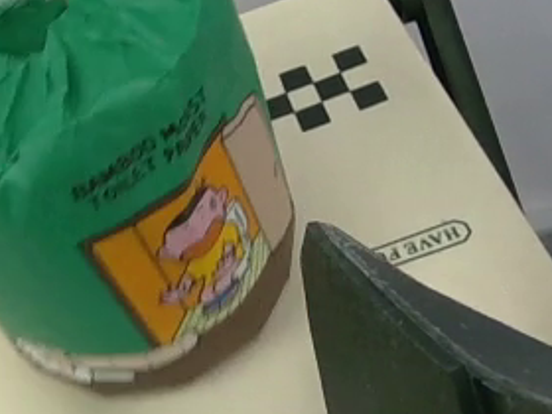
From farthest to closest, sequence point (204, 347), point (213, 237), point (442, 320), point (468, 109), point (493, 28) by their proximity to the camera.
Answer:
point (493, 28), point (468, 109), point (204, 347), point (213, 237), point (442, 320)

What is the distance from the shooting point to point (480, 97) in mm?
364

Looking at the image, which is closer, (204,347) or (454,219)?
(204,347)

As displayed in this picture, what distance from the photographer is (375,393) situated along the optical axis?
11.1cm

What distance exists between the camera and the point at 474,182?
28.6 cm

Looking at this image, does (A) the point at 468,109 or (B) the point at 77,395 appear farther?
(A) the point at 468,109

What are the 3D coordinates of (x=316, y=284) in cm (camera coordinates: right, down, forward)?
(0.7, 1.4, 14.4)

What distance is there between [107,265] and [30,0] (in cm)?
8.1

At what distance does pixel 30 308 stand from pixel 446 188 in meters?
0.152

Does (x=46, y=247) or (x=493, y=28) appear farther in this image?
(x=493, y=28)

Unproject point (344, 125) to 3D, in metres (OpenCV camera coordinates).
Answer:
(0.026, -0.033, 0.316)

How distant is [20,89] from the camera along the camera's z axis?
0.189m

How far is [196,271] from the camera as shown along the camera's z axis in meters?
0.225

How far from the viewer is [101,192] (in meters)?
0.189

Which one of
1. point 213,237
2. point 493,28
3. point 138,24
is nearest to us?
point 138,24

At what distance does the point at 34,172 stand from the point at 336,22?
0.208 m

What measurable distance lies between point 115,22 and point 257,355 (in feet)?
0.405

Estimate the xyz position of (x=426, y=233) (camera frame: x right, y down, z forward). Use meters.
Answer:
(0.050, 0.008, 0.278)

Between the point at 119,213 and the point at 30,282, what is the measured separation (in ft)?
0.114

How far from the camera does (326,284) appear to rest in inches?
5.39

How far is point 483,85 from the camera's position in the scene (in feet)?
2.147

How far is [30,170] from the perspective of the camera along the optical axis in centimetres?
17.8

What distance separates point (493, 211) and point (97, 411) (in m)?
0.150
